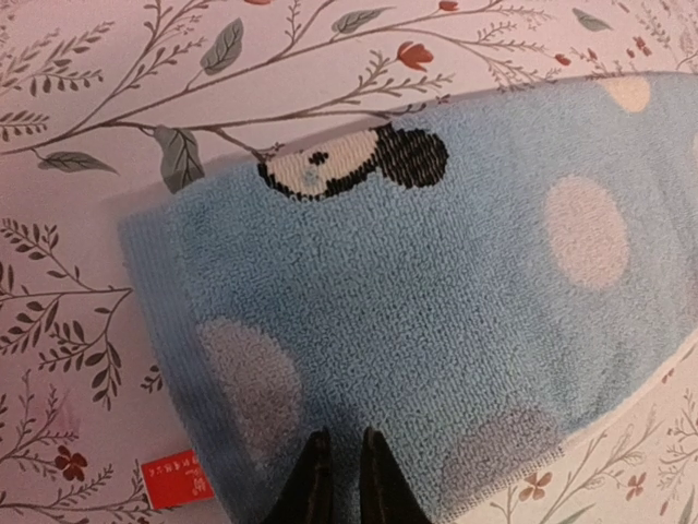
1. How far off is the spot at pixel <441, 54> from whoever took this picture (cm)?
13.4
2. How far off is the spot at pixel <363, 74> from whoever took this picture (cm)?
12.8
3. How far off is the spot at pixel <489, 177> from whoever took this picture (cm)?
12.1
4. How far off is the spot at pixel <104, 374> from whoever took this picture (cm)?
10.0
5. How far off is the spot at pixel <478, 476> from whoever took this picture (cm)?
10.1
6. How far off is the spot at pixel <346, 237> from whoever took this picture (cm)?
11.2
